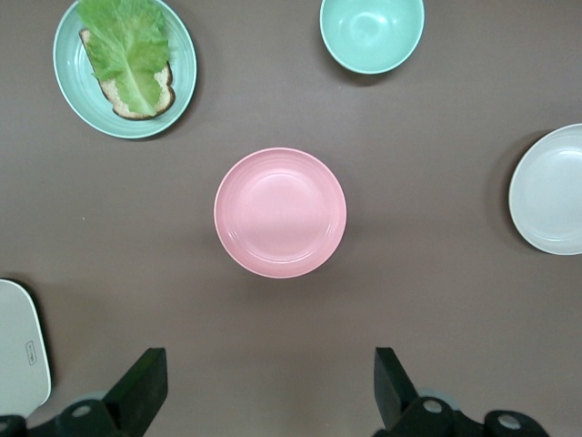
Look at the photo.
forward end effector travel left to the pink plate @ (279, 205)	15 inches.
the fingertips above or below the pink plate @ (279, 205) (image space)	Below.
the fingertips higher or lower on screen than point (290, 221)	Lower.
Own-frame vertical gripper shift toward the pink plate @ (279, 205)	Up.
